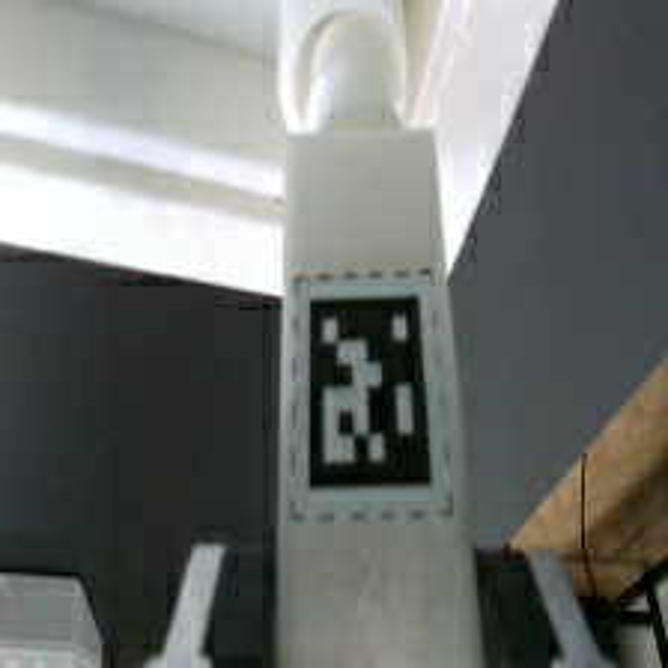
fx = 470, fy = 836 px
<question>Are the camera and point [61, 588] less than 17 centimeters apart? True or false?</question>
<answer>false</answer>
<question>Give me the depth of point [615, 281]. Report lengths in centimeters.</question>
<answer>21.1 centimeters</answer>
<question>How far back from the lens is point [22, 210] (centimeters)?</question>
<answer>13.3 centimeters</answer>
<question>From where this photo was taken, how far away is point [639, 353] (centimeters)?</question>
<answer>24.0 centimeters</answer>
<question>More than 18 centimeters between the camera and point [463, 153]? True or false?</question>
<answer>false</answer>
